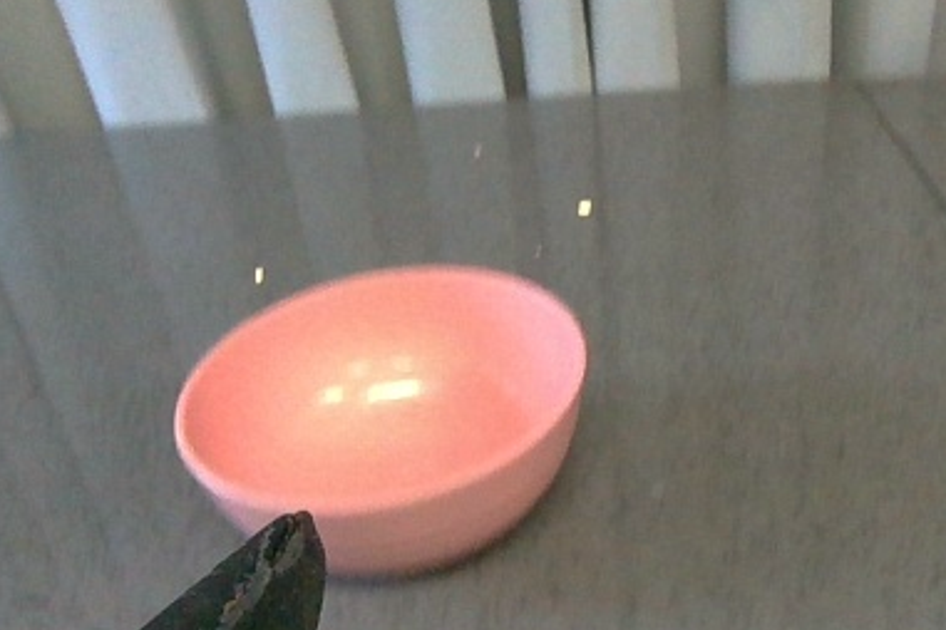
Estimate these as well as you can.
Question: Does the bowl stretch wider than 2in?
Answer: yes

